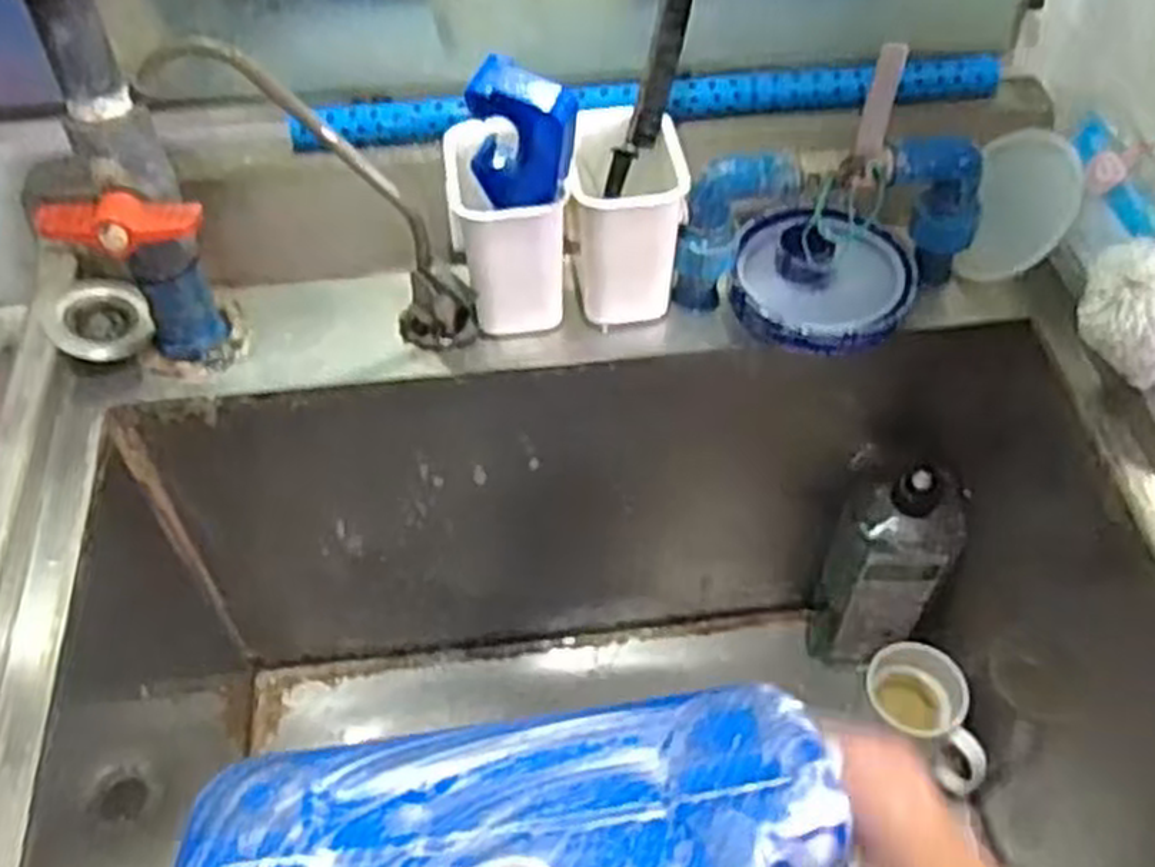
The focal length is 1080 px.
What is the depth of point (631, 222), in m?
0.671
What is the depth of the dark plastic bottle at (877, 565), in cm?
89.2
